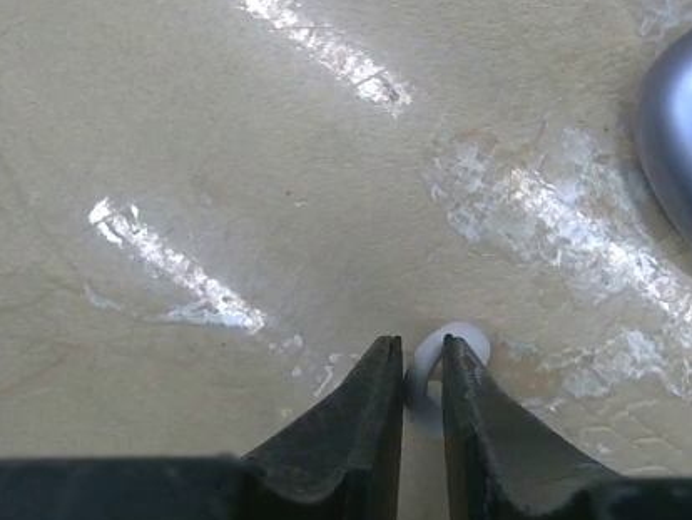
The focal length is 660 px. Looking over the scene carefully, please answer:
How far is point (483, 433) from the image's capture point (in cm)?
8.7

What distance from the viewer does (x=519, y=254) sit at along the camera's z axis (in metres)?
0.16

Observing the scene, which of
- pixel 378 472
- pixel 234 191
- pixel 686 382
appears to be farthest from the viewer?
pixel 234 191

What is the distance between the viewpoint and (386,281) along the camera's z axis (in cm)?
16.5

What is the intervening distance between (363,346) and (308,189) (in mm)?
42

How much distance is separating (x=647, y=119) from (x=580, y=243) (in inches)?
1.33

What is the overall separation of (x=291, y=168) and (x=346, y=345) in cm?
4.7

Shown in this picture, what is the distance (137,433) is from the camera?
0.18 m

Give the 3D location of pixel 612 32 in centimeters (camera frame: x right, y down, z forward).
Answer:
(6.5, -5.6, 15.5)

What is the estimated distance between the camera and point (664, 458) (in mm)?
152

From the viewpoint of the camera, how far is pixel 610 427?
15.4cm

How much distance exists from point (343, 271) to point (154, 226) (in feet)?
0.17

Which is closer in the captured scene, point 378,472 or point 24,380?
point 378,472

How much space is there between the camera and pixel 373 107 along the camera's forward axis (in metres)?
0.17

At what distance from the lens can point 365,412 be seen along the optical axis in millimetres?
98

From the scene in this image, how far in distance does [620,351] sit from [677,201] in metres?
0.04

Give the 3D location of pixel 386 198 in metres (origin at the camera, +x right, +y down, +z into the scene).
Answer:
(0.010, -0.015, 0.165)

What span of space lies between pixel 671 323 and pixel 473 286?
4.9cm

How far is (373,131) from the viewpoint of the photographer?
0.543ft

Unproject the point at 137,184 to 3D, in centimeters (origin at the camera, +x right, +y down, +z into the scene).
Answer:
(-5.3, -1.9, 17.7)

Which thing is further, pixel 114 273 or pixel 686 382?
pixel 114 273

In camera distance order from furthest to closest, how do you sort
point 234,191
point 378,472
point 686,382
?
1. point 234,191
2. point 686,382
3. point 378,472

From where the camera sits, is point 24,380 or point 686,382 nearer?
point 686,382
